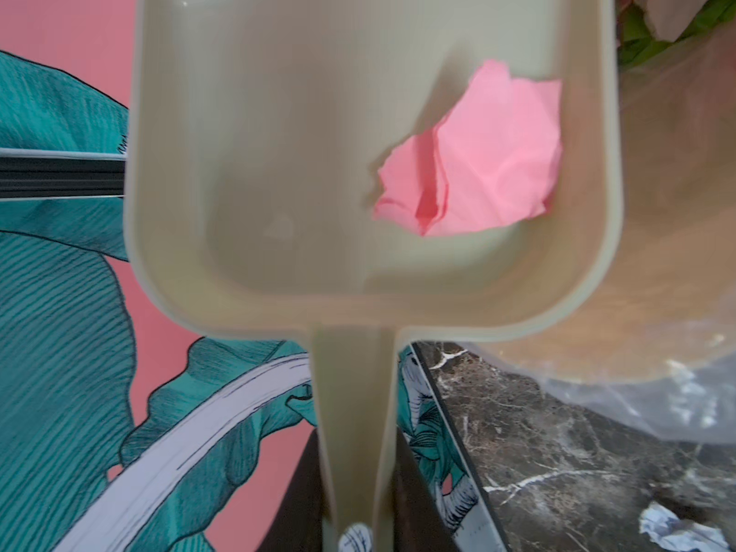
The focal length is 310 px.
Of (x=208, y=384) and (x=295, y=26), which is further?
(x=208, y=384)

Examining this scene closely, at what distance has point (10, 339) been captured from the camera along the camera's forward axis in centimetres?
27.8

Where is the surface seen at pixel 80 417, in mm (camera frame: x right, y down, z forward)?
(-270, 124, 284)

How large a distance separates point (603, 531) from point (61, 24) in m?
0.692

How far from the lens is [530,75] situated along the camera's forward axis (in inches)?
3.56

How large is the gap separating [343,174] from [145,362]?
350 millimetres

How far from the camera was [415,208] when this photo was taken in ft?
0.314

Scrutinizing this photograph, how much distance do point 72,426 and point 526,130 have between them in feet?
1.333

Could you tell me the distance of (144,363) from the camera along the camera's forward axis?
32.9 cm

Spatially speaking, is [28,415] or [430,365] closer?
[28,415]

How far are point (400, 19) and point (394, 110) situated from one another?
2.6 cm

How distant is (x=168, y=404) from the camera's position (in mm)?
326

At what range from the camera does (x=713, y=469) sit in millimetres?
277

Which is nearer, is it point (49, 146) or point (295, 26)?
point (295, 26)

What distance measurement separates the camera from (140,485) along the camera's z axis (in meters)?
0.289

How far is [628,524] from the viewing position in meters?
0.329

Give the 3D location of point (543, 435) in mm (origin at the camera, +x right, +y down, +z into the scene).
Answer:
(204, 173, 373)

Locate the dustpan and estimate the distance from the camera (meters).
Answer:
(287, 192), 0.100 meters
